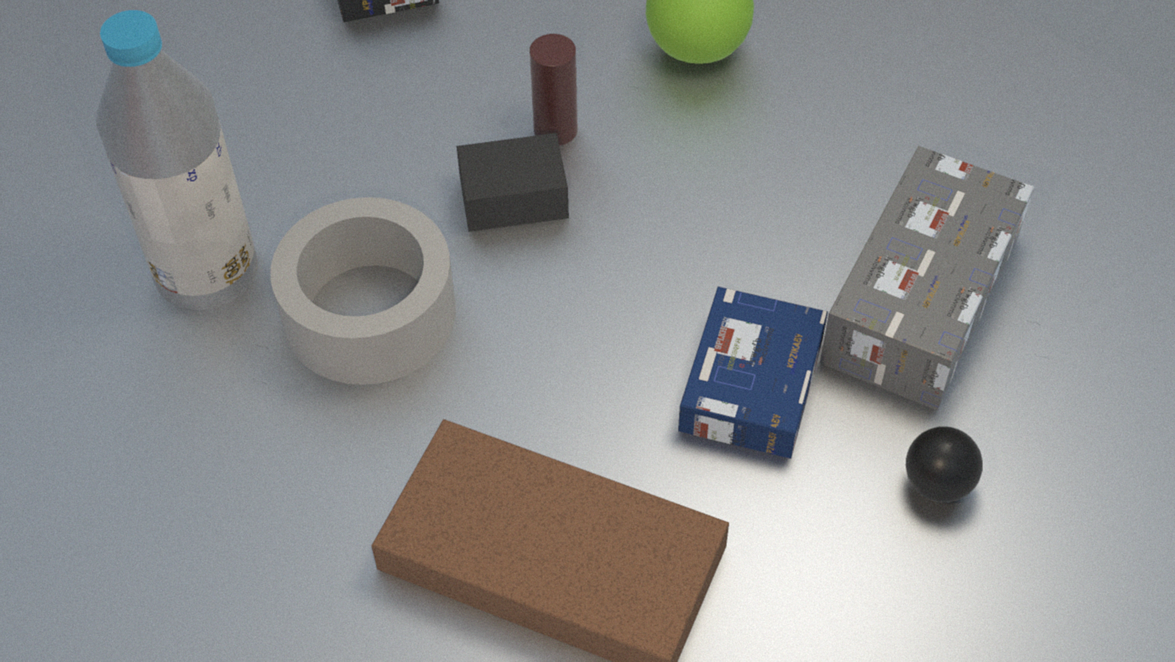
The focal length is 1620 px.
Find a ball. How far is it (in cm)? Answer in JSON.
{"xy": [943, 464], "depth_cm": 89.5}
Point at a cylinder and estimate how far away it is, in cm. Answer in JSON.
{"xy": [554, 86], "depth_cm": 104.5}
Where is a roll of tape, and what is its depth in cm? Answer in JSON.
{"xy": [350, 248], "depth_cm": 101.4}
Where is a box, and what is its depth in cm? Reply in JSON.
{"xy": [925, 276], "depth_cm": 95.5}
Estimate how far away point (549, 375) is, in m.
0.980
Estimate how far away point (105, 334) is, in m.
1.002
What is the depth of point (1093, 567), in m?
0.900
